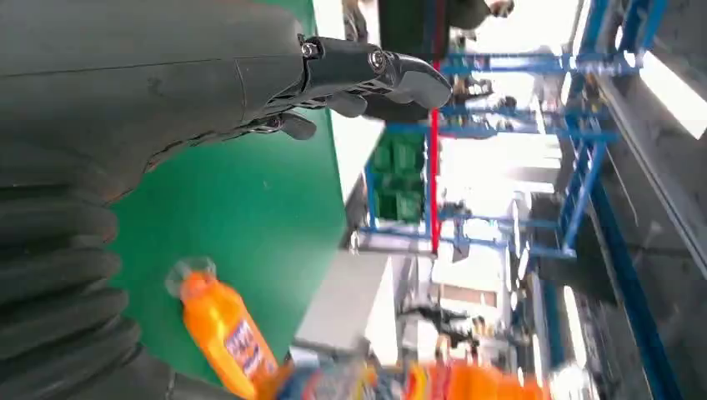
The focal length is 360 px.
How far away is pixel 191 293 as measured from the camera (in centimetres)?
46.8

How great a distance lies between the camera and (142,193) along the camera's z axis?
433mm

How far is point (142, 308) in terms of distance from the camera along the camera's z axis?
44.3 centimetres

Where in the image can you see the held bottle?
(224, 329)
